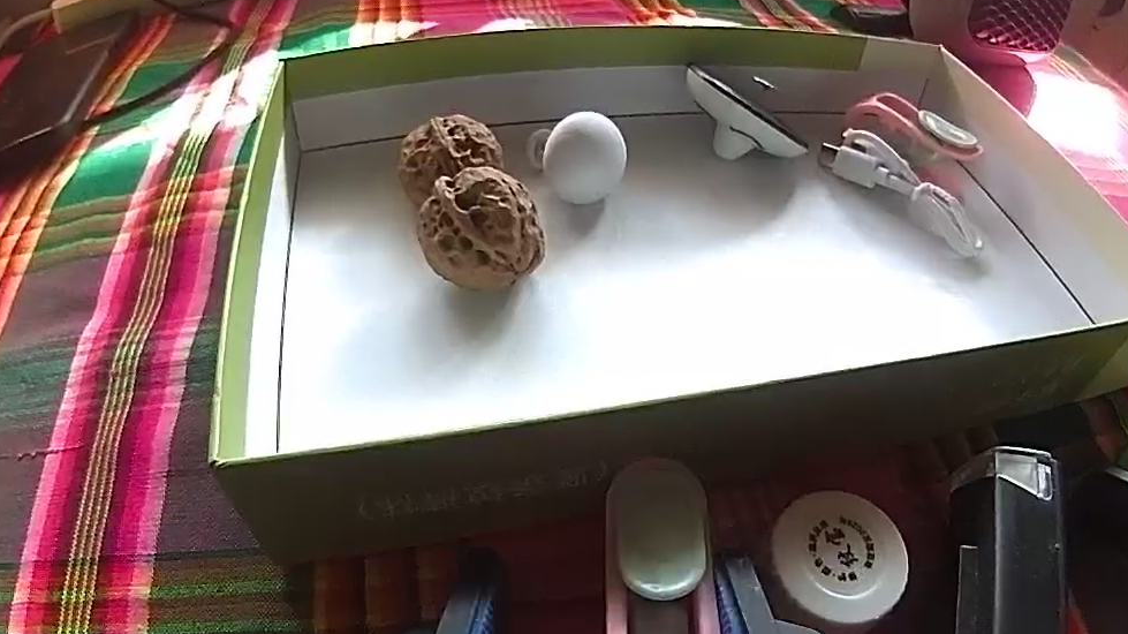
How wide is the small white ball at pixel [587, 155], for grasping purposes?
The small white ball at pixel [587, 155] is roughly 25 mm across.

I'm trying to tell which is farther from the camera, the small white ball at pixel [587, 155] or the plaid-covered tabletop at pixel [28, 503].
Of the small white ball at pixel [587, 155] and the plaid-covered tabletop at pixel [28, 503], the more remote from the camera is the small white ball.

How far away does the shallow green cardboard box at pixel [487, 495] sit from the point where this was shot?
The shallow green cardboard box at pixel [487, 495] appears at a camera distance of 120 mm.

Next, the distance between the small white ball at pixel [587, 155] and the plaid-covered tabletop at pixel [28, 503].
The straight-line distance between the small white ball at pixel [587, 155] and the plaid-covered tabletop at pixel [28, 503] is 170 mm.

